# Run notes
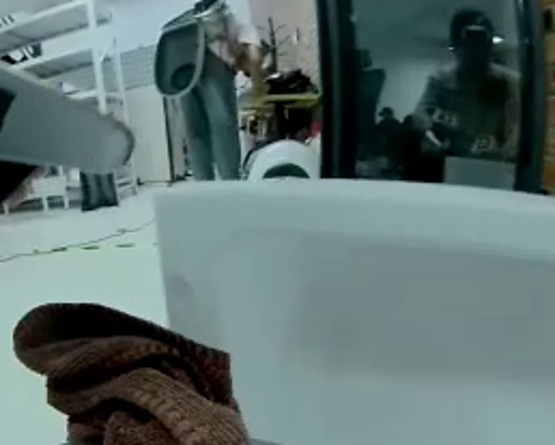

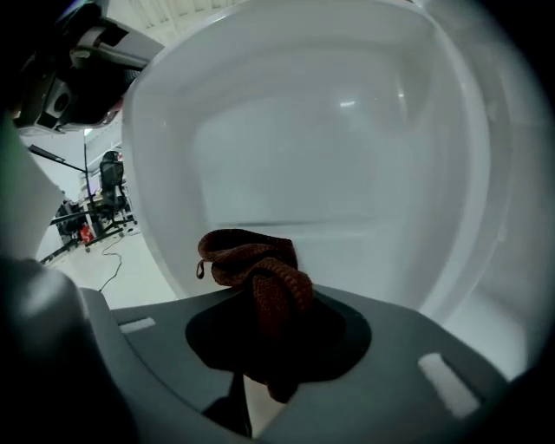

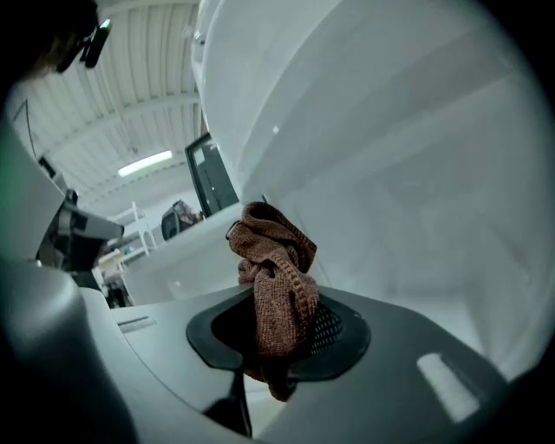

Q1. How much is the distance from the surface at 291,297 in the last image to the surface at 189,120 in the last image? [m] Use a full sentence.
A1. The estimated distance from the surface at 189,120 in the last image to the surface at 291,297 in the last image is 3.53 m.

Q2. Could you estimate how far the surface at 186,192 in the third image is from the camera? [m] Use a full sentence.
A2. The scene depth at the surface at 186,192 in the third image is 3.31 m.

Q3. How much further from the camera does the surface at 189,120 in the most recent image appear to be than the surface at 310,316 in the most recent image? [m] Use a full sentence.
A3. Measured from the camera, the surface at 189,120 in the most recent image sits behind the surface at 310,316 in the most recent image by 2.03 m.

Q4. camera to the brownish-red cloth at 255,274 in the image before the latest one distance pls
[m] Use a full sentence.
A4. The brownish-red cloth at 255,274 in the image before the latest one has a depth from the camera of 0.09 m.

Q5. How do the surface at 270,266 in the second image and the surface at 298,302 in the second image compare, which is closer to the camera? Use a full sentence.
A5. From the camera's viewpoint, the closer of the surface at 270,266 in the second image and the surface at 298,302 in the second image is the surface at 298,302 in the second image.

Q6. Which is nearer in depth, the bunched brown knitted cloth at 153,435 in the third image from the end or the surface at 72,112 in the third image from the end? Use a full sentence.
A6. The bunched brown knitted cloth at 153,435 in the third image from the end and the surface at 72,112 in the third image from the end differ in depth, and the closer of them is the bunched brown knitted cloth at 153,435 in the third image from the end.

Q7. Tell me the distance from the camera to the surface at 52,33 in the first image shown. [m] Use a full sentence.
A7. Seen from the camera, the surface at 52,33 in the first image shown lies at a depth of 2.62 m.

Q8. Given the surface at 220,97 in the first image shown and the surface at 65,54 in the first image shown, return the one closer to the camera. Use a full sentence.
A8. In the comparison between the surface at 220,97 in the first image shown and the surface at 65,54 in the first image shown, the closer to the camera is the surface at 220,97 in the first image shown.

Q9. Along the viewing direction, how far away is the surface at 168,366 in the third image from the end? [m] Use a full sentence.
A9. The camera sees the surface at 168,366 in the third image from the end at a depth of 0.09 m.

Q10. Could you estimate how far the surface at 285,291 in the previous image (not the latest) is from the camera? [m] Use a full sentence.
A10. The distance between the lens and the surface at 285,291 in the previous image (not the latest) is 0.08 m.

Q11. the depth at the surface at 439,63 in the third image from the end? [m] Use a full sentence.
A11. Seen from the camera, the surface at 439,63 in the third image from the end lies at a depth of 0.59 m.

